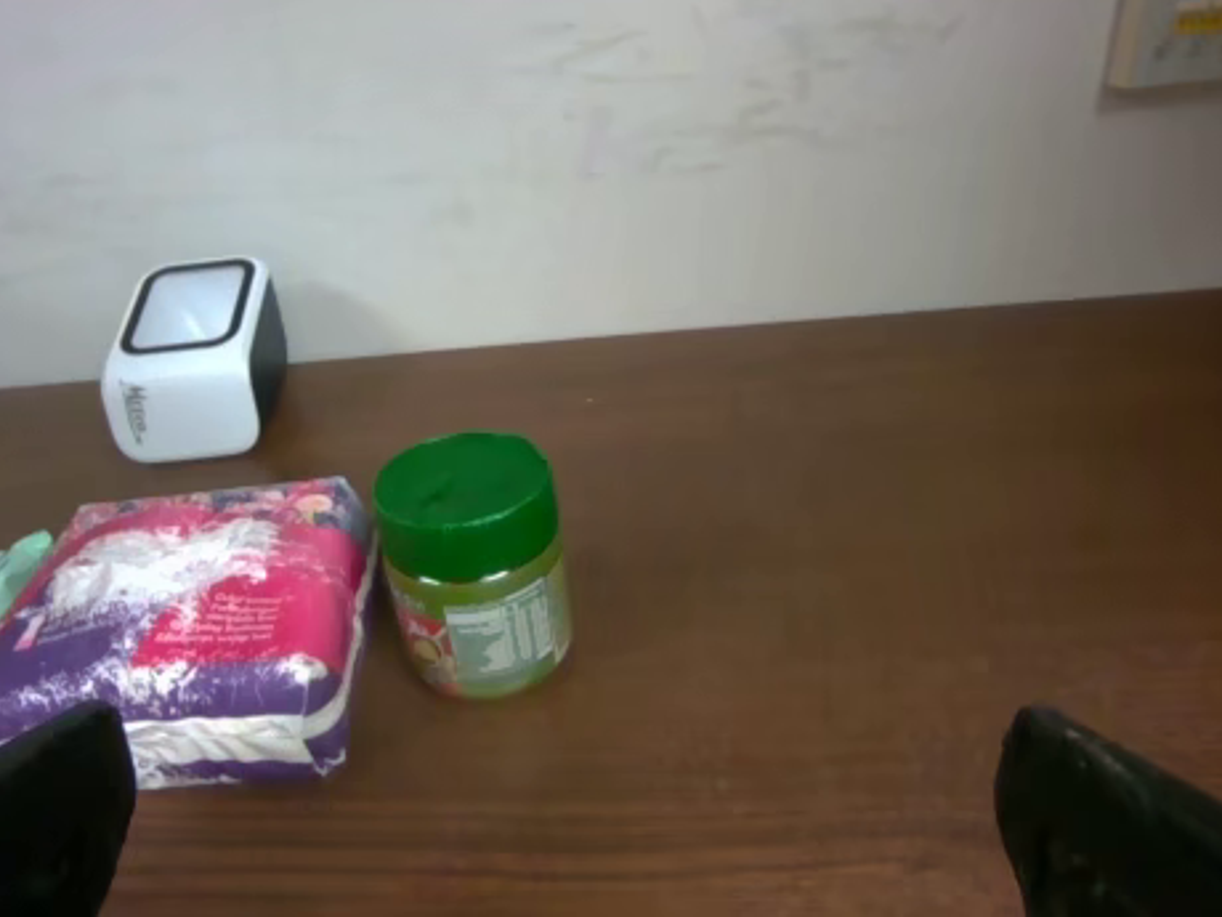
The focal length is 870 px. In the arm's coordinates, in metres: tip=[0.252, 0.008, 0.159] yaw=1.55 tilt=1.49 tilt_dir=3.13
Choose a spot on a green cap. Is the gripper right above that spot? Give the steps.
Green cap: pixel (466, 495)
Going straight down, the gripper lands: below the picture
Gap right in the picture ≈ -0.043 m
Gap up in the picture ≈ 0.189 m
Picture right, in the arm's axes = (cos(yaw), sin(yaw)) = (cos(1.55), sin(1.55)) = (0.021, 1.000)
Picture up, in the arm's axes = (-sin(yaw), cos(yaw)) = (-1.000, 0.021)
Move = gap right × picture right + gap up × picture up = -0.043 × (0.021, 1.000) + 0.189 × (-1.000, 0.021) = (-0.190, -0.039) m
Target = tip + move = (0.252, 0.008) + (-0.190, -0.039) = (0.062, -0.031) m
Distance to move = √((-0.190)² + (-0.039)²) = 0.194 m
Lined up (within 0.02 m)? 0.194 ≥ 0.02, so no
